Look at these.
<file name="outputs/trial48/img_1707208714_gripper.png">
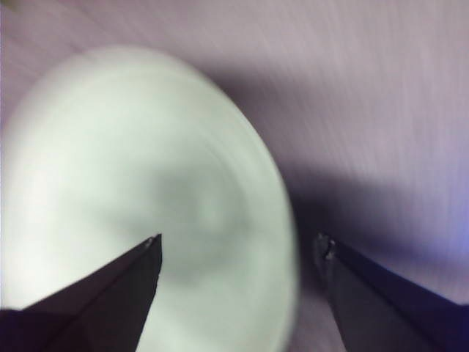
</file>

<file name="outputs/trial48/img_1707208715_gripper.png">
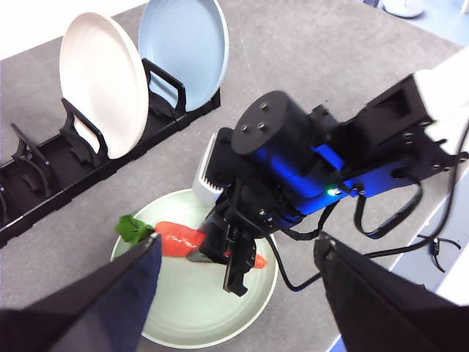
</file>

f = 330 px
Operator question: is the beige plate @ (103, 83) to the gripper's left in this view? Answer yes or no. Yes
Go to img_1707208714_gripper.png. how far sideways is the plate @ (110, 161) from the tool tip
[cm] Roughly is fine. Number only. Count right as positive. -8
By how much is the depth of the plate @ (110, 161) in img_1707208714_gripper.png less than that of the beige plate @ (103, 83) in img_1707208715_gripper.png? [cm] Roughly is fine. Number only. 28
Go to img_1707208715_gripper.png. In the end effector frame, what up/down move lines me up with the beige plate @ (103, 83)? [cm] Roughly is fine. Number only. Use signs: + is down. -3
